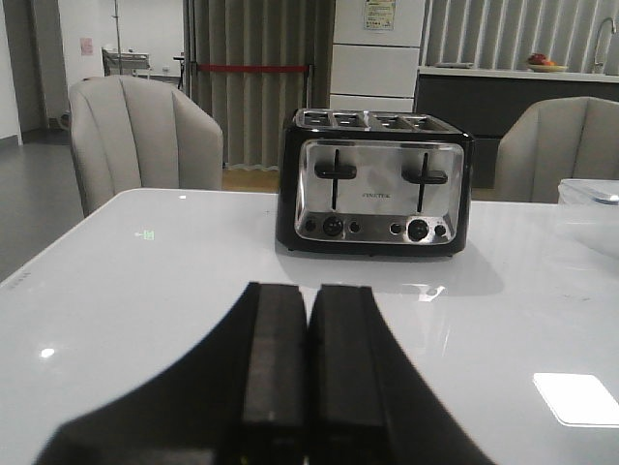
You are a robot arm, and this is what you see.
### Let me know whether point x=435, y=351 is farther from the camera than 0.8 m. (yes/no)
no

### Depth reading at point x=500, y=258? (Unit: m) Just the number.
0.684

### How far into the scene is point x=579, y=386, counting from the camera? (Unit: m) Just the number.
0.417

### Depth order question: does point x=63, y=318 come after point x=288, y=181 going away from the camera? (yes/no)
no

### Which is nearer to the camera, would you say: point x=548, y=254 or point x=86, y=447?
point x=86, y=447

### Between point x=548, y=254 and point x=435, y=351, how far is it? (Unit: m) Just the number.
0.345

